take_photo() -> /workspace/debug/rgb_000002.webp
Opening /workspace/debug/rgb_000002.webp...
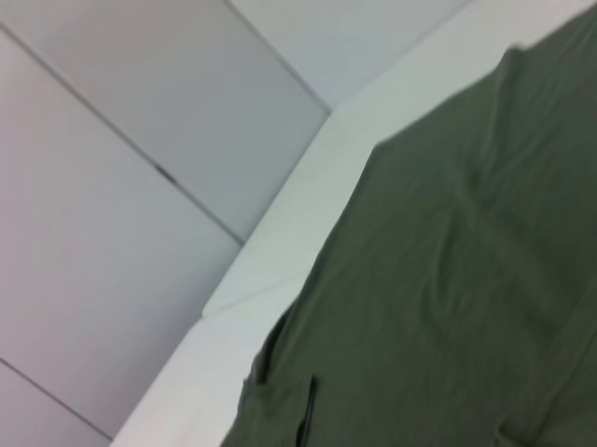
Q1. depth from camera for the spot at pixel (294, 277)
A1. about 28.3 inches

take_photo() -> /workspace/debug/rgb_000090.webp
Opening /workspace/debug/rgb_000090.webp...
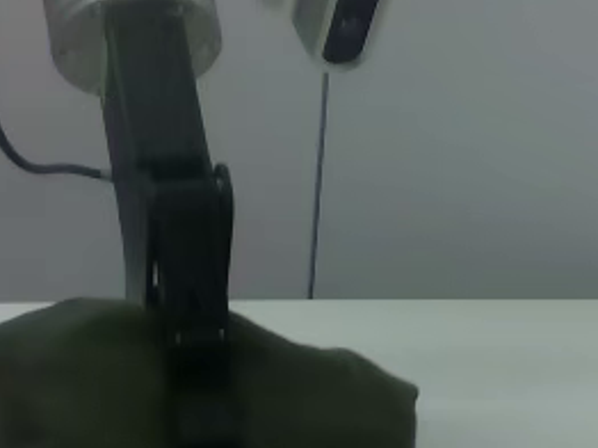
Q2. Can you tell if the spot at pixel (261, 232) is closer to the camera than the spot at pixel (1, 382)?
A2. no

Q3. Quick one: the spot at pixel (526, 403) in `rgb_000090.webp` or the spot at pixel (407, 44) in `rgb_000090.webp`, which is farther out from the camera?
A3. the spot at pixel (407, 44) in `rgb_000090.webp`

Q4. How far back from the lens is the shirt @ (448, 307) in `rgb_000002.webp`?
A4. about 15.6 inches

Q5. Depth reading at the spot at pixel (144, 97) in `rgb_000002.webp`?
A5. about 40.6 inches

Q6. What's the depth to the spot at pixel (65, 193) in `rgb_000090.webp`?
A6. about 40.9 inches

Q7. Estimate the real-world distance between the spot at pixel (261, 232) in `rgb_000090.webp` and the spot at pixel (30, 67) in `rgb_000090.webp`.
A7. about 8.0 inches

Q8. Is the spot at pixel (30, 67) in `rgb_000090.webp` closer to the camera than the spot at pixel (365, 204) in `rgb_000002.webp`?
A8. no

